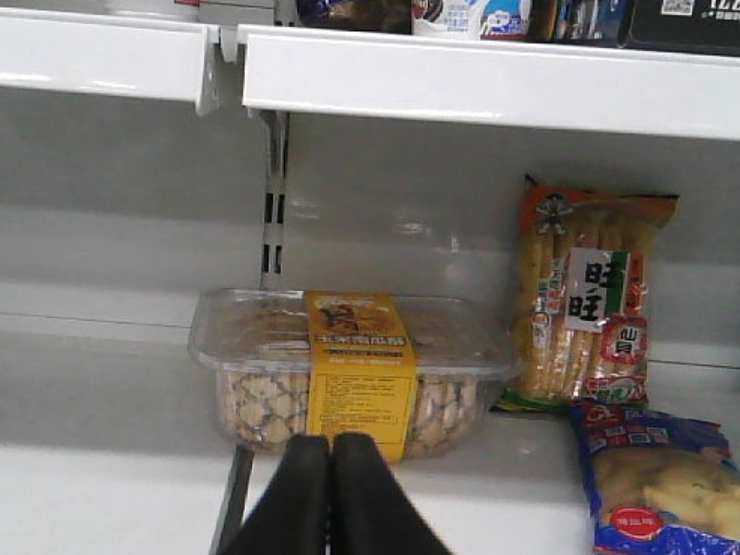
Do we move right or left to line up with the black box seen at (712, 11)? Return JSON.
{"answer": "right"}

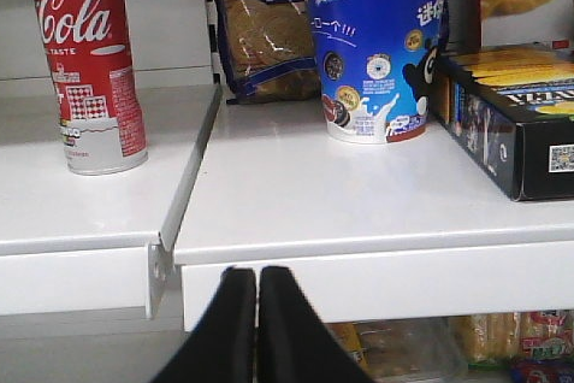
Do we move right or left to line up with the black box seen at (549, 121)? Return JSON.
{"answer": "right"}

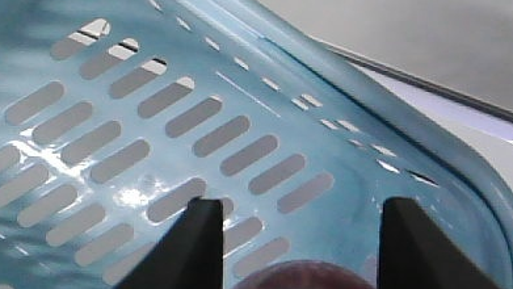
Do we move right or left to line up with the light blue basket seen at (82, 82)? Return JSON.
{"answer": "left"}

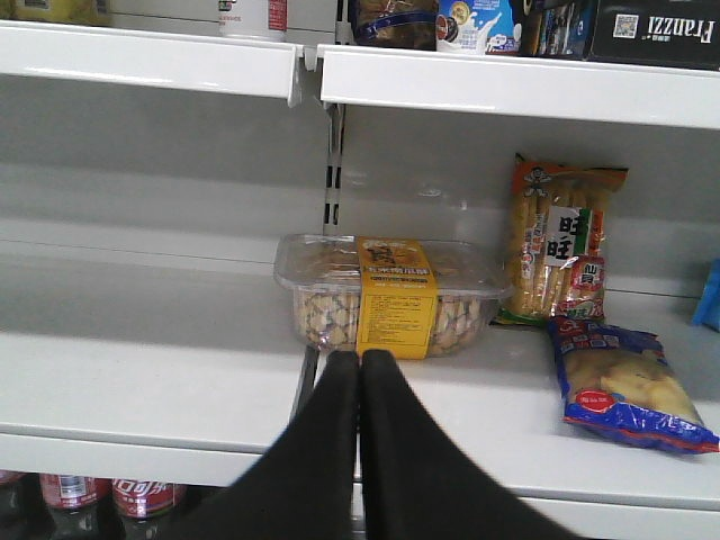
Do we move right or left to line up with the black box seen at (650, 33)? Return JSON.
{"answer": "right"}

